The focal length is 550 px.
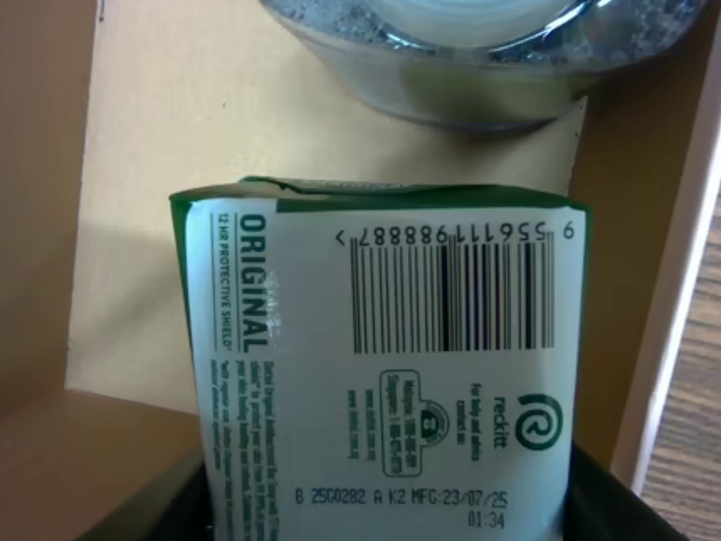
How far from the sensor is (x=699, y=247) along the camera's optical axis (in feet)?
0.295

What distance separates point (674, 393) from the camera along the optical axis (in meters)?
0.194

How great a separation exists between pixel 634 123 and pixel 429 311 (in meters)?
0.091

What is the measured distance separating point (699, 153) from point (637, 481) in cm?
5.9

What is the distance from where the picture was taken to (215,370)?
7.1 cm

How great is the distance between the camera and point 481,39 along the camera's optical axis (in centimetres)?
8.0

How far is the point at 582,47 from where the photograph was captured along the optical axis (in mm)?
89

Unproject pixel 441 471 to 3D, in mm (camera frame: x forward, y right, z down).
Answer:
(71, 11, 26)

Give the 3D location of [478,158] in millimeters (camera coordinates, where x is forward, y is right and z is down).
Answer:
(192, 42, -40)

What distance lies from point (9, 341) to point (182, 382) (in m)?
0.061

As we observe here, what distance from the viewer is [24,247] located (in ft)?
0.618

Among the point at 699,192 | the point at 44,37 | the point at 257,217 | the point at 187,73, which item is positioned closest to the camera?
the point at 257,217

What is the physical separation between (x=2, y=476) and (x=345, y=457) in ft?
0.485

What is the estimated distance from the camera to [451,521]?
7.2 centimetres

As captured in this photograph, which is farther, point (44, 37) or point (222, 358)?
point (44, 37)

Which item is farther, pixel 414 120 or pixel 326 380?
pixel 414 120

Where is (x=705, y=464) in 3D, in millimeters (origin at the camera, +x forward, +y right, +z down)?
(196, 127, 72)

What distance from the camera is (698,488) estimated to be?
19.8cm

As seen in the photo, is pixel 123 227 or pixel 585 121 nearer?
pixel 585 121

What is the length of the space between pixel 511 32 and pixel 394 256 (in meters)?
0.040

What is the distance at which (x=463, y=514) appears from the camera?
2.82 inches

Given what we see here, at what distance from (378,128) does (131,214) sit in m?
0.101

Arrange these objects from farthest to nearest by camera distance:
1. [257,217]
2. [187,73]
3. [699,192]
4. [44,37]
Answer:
[187,73], [44,37], [699,192], [257,217]
